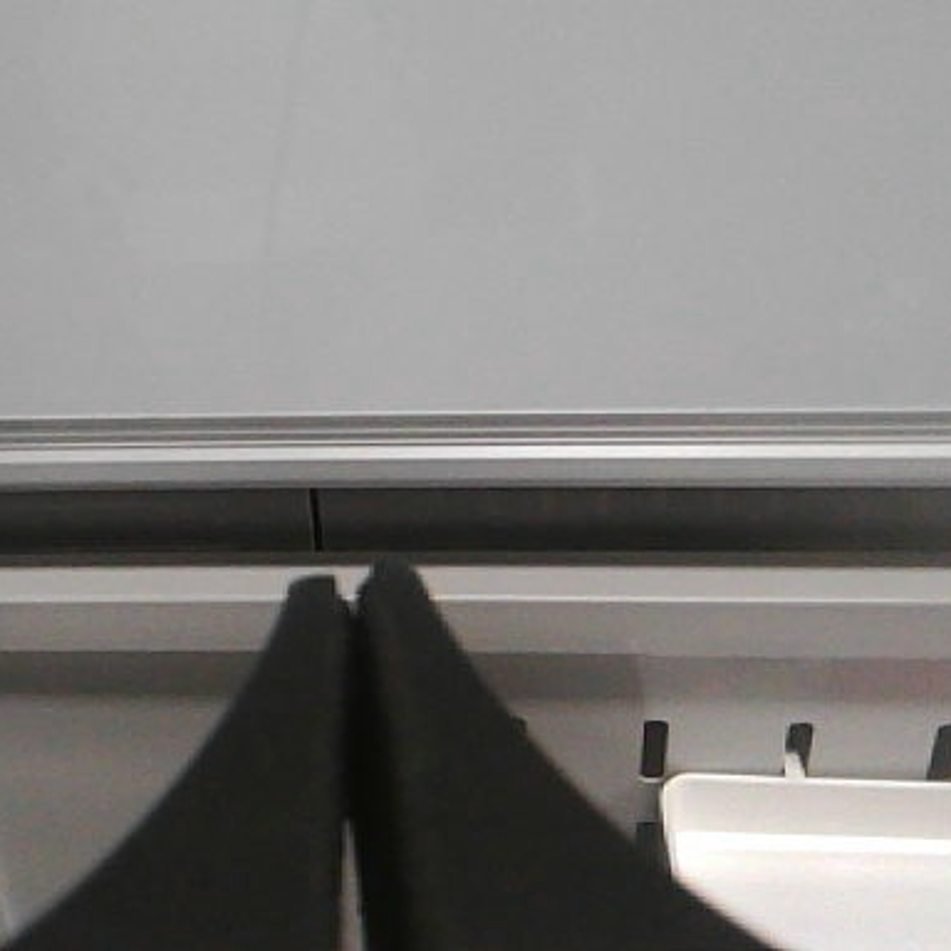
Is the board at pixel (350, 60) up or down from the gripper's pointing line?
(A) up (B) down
A
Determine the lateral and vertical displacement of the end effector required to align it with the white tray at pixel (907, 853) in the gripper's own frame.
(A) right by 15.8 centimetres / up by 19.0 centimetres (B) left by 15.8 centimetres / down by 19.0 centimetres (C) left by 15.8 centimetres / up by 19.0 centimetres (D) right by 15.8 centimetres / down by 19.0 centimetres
D
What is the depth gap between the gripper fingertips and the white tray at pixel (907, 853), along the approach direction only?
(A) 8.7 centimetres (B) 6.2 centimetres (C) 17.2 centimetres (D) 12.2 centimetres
C
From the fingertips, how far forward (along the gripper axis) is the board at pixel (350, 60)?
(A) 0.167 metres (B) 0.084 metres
A
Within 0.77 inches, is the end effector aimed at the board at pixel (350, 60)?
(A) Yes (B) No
B
